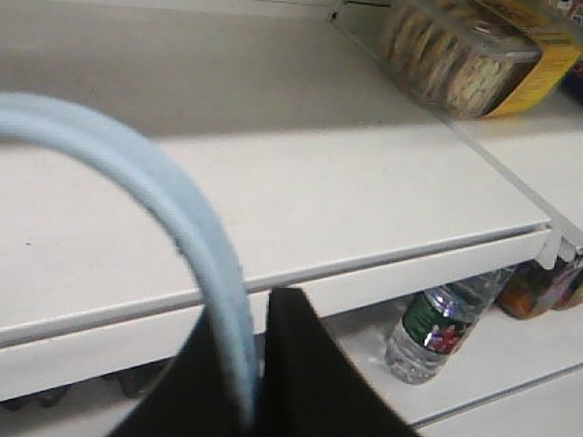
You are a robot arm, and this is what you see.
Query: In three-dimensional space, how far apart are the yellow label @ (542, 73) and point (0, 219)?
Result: 51.4 cm
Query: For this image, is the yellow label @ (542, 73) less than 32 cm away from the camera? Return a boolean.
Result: false
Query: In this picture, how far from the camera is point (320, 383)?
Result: 8.7 cm
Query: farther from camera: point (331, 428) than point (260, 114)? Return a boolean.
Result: false
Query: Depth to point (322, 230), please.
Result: 45.1 cm
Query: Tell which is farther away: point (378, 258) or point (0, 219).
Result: point (378, 258)
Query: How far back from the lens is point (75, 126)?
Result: 10.9 cm
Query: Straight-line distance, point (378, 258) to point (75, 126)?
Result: 36.3 cm
